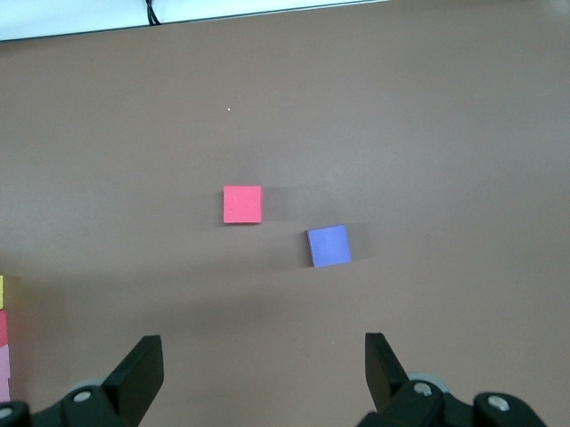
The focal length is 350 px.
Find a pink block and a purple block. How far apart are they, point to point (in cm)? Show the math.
Pink block: at (242, 199), depth ~ 55.0 cm
Purple block: at (329, 240), depth ~ 55.0 cm
Offset in the image plane ~ 15.3 cm
Depth offset = 55.0 - 55.0 = 0.0 cm
Distance = sqrt(offset in the image plane**2 + depth offset**2) = sqrt(15.3**2 + 0.0**2) = 15.3 cm
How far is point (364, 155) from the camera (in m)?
0.608
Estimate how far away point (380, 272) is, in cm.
60.9
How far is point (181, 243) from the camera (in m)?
0.608
